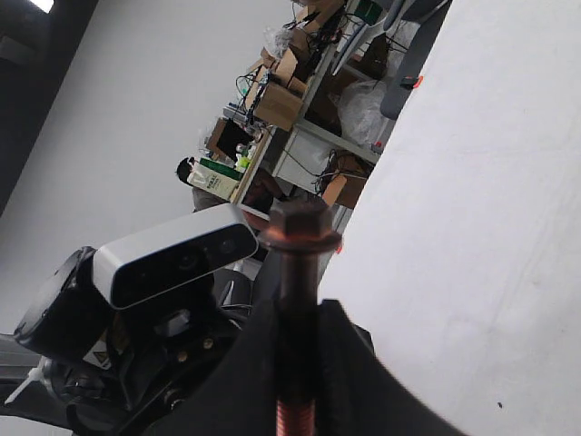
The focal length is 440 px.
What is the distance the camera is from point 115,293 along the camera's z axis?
17.6 centimetres

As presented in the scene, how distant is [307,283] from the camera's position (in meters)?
0.102

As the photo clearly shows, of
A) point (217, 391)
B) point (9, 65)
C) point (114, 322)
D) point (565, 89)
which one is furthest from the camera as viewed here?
point (9, 65)

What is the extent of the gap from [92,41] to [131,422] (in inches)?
149.17

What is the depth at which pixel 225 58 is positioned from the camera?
11.415 ft

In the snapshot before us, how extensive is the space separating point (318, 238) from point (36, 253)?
13.368ft

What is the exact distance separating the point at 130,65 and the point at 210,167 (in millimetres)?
1260

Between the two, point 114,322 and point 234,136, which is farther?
point 234,136

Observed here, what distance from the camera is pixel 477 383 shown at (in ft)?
1.071

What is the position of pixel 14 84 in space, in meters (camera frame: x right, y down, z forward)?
(-2.177, -0.876, 3.477)

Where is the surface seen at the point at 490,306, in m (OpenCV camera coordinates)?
(0.151, 0.085, 0.348)

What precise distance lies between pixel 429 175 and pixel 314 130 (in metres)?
1.746

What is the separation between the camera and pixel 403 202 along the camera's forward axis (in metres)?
0.562

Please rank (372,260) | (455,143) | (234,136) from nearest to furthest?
(455,143)
(372,260)
(234,136)

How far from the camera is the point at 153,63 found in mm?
3457

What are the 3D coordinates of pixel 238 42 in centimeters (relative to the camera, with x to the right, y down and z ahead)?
(-44.7, -120.1, 346.7)

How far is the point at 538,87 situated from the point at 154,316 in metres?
0.388

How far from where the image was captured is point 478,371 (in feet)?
1.085

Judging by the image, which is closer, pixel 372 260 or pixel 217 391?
pixel 217 391

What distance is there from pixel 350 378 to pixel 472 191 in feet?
1.292

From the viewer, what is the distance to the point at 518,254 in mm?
345

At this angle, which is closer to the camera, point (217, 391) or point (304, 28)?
point (217, 391)

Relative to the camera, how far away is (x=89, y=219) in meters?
3.554
